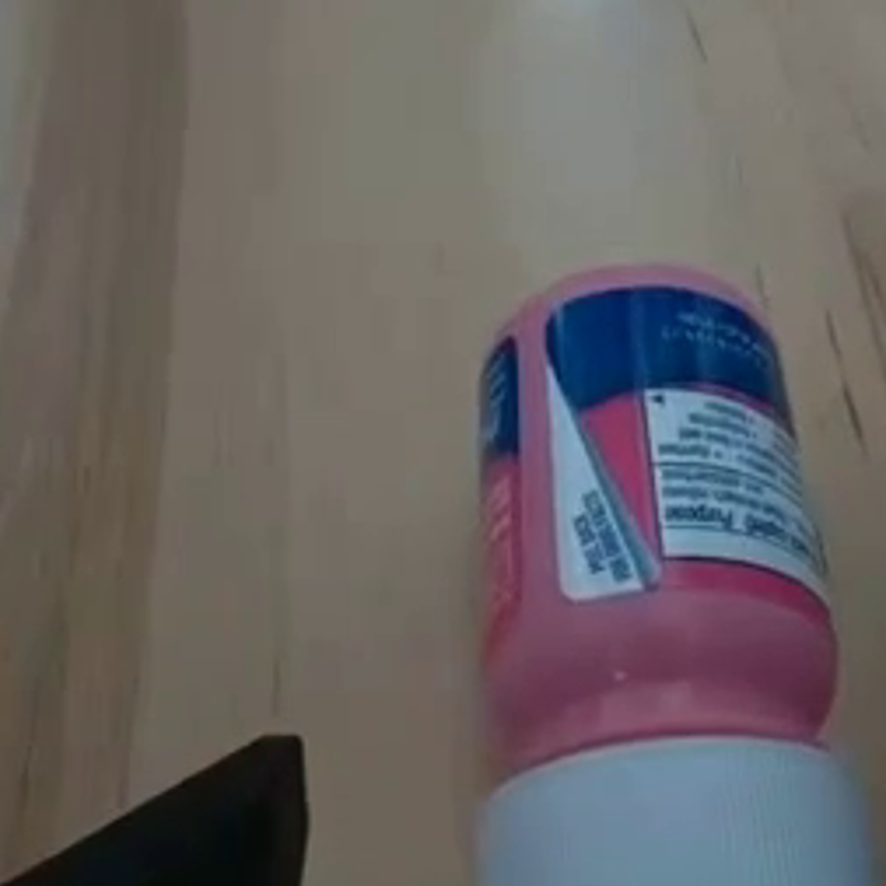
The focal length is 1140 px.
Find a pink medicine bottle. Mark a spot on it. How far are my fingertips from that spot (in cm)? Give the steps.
Where the fingertips would meet: at (631, 801), depth ≈ 11.0 cm
Pink medicine bottle: at (677, 866), depth ≈ 9.3 cm
Ahead = object depth - fingertip depth = 9.3 - 11.0 = -1.7 cm
Right of the fingertips ≈ 0.2 cm
Down from the fingertips ≈ 0.3 cm
Total distance = √(ahead² + right² + down²) = √((-1.7)² + 0.2² + 0.3²) = 1.7 cm
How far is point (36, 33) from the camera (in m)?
0.232
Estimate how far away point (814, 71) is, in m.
0.212
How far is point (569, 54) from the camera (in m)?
0.218
